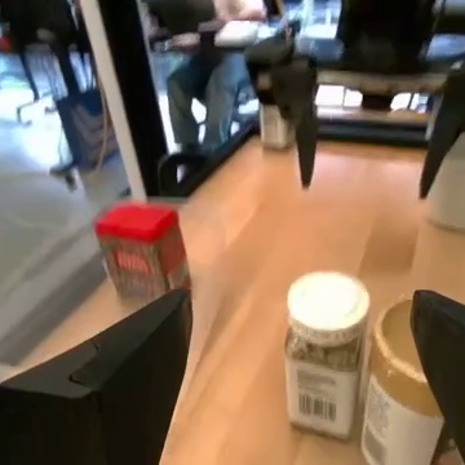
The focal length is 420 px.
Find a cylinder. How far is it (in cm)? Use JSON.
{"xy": [402, 415], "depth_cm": 19.1}
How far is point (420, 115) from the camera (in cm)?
69.7
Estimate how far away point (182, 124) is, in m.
2.66
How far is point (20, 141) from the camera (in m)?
3.44
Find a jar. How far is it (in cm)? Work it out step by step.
Pixel: (328, 299)
Opposite edges: (285, 349), (361, 358)
Span in the image = √((361 − 285)² + (358 − 349)²) = 77 px
Actual span ≈ 4.1 cm
Depth = focal length × actual span / span in the image = 420 × 4.1 / 77 = 22.4 cm
